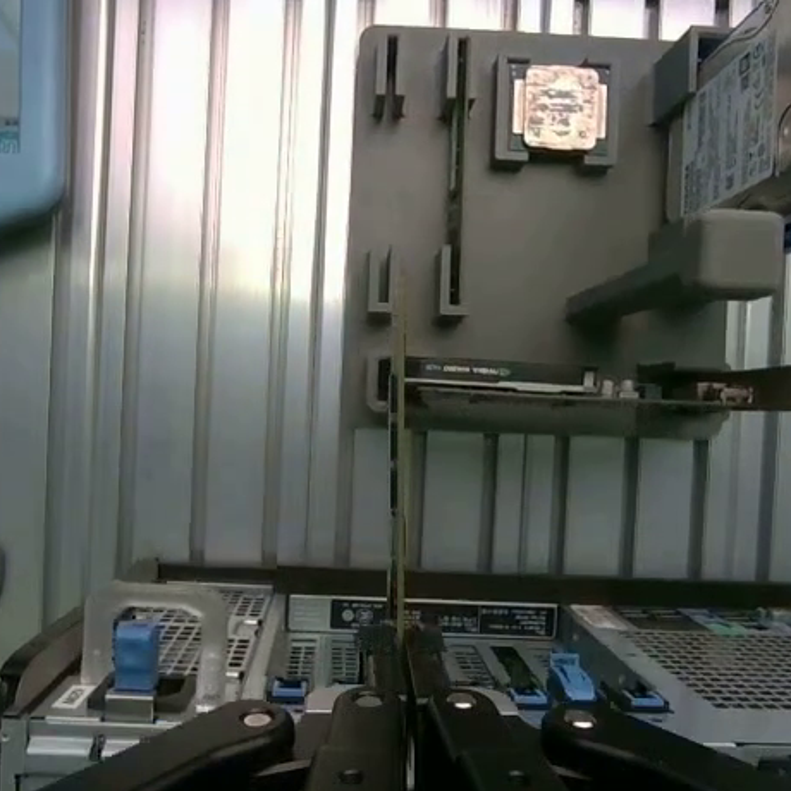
The direct distance between the square silver processor seen at (563,107) and the grey parts holder seen at (490,236) works out to 2.9 in.
The breadth of the square silver processor seen at (563,107) is about 1.8 in.
